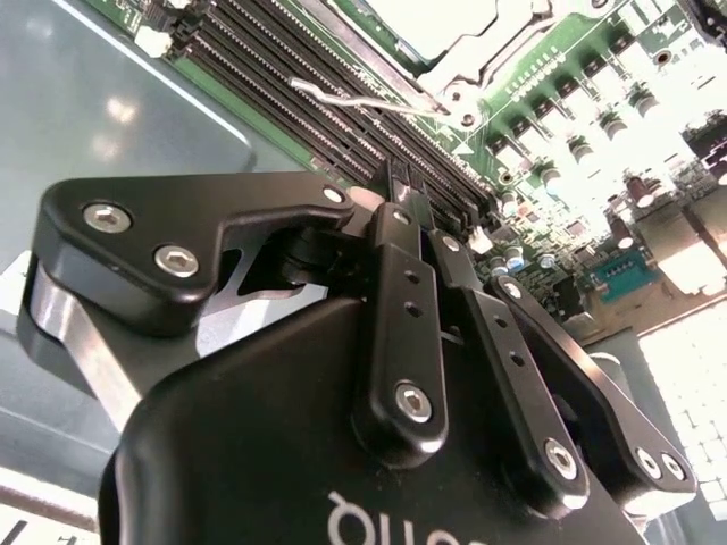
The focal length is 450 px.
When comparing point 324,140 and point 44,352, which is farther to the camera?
point 324,140

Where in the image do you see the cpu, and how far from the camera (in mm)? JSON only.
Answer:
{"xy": [444, 22], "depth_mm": 150}

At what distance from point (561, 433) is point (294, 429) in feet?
0.16

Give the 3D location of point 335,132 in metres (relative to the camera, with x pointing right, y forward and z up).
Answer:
(-0.010, 0.187, 0.058)

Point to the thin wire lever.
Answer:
(352, 100)

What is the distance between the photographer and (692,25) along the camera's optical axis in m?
0.15

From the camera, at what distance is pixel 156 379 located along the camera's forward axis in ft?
0.23

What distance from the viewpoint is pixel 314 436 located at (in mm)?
65

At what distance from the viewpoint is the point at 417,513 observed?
62 millimetres

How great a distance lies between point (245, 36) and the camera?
0.17 metres

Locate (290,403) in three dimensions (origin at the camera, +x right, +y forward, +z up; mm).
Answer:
(-11, 67, -20)

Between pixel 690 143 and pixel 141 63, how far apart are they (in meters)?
0.22

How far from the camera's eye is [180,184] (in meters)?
0.09

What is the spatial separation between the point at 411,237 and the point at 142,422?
84mm

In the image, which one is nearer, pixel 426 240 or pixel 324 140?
pixel 426 240

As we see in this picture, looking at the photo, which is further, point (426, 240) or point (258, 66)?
point (258, 66)

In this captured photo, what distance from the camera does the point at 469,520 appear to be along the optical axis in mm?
65

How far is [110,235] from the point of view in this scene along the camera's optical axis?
72mm

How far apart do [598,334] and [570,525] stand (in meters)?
0.17
